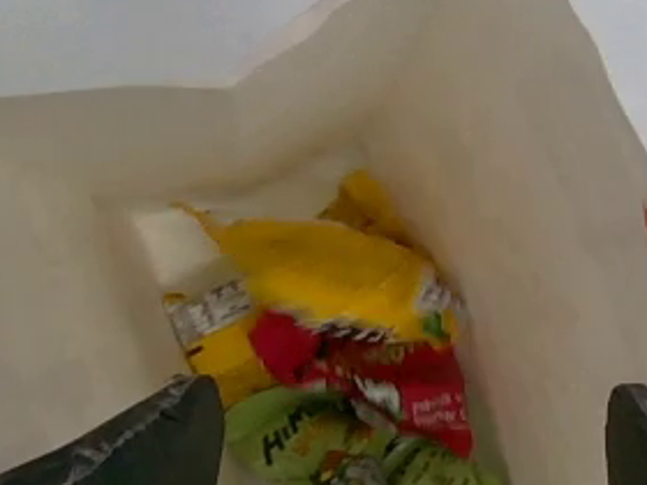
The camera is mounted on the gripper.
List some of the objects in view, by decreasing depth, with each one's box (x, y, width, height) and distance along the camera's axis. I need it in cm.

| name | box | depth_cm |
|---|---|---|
| red candy wrapper | [250, 312, 224, 145] | 38.9 |
| yellow candy wrapper | [164, 277, 111, 132] | 38.8 |
| yellow candy wrapper | [185, 208, 273, 136] | 36.0 |

